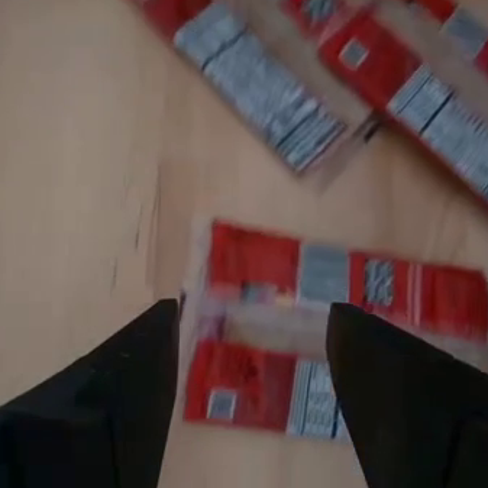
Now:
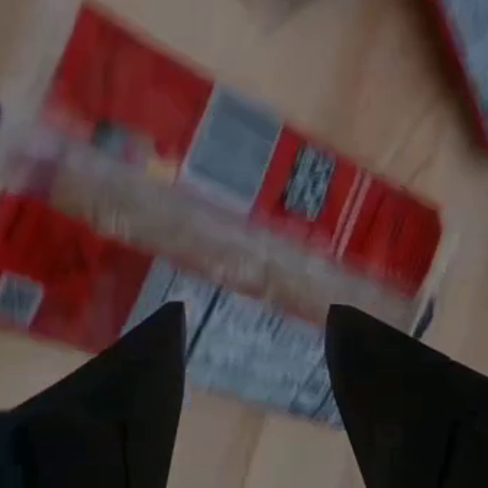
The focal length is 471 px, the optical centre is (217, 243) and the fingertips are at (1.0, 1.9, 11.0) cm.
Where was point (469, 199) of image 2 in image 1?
out of view
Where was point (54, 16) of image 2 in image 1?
[199, 234]
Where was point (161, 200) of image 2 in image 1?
[289, 321]
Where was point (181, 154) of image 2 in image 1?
[294, 289]
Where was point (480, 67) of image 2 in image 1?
[470, 171]
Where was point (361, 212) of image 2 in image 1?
[422, 290]
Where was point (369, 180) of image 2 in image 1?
[421, 267]
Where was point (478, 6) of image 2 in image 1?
[452, 136]
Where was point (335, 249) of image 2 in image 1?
[412, 321]
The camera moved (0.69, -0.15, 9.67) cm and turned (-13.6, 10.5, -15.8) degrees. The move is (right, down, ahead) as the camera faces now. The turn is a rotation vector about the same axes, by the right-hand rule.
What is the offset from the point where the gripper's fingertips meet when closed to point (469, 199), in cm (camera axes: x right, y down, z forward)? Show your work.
Same point in image 1: out of view, so can't triangulate
Depth ≈ 21.3 cm
Right of the camera = (x − centre x) × depth ÷ focal length = (469 − 217) × 21.3 ÷ 471 = 11.4 cm
Down from the camera = (y − centre y) × depth ÷ focal length = (199 − 243) × 21.3 ÷ 471 = -2.0 cm
Offset = (right, down, depth) − fingertips = (11.4, -2.0, 21.3) − (1.0, 1.9, 11.0) = (10.4, -3.9, 10.3) cm
Between the fingers? no
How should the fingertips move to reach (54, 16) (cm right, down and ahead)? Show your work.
Same point in image 1: (199, 234)
Lens distortion: small
Without the rotation = (199, 234) rotated by (13.6, -10.5, 15.8) degrees = (129, 102)
Disparity in y = 102 − 16 = 86 px
Pixels from centre = 102 − 243 = -141 px
Depth = (focal length × move down − pixels from centre × move ahead) ÷ disparity = (471 × (-0.15) − (-141) × 9.67) ÷ 86 = (-70.65 − (-1363.47)) ÷ 86 = 1292.82 ÷ 86 = 15.0 cm
Right of the camera = (x − centre x) × depth ÷ focal length = (54 − 217) × 15.0 ÷ 471 = -5.2 cm
Down from the camera = (y − centre y) × depth ÷ focal length = (16 − 243) × 15.0 ÷ 471 = -7.2 cm
Offset = (right, down, depth) − fingertips = (-5.2, -7.2, 15.0) − (1.0, 1.9, 11.0) = (-6.2, -9.1, 4.0) cm
Between the fingers? no
